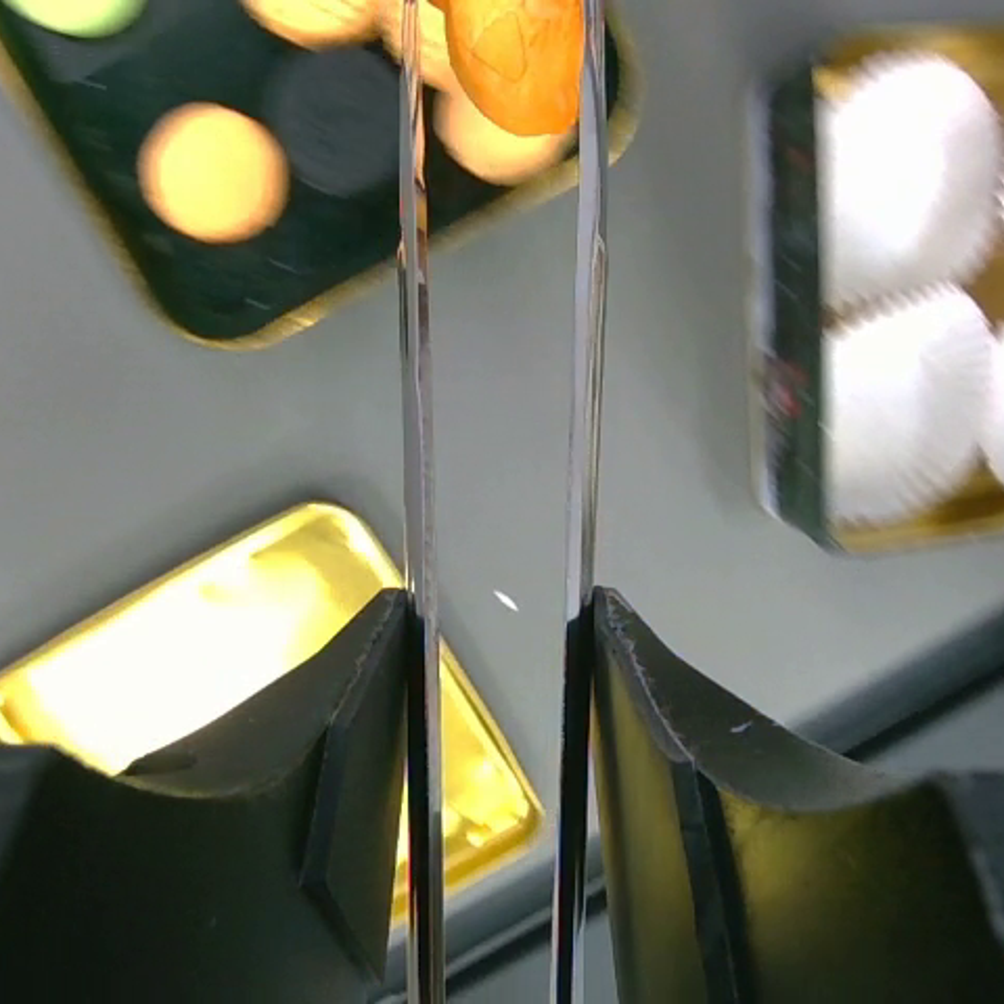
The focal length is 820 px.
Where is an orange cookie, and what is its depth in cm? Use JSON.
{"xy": [517, 51], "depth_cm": 18.5}
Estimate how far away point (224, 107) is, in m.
0.273
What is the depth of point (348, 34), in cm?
26.7
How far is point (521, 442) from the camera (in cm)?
31.7
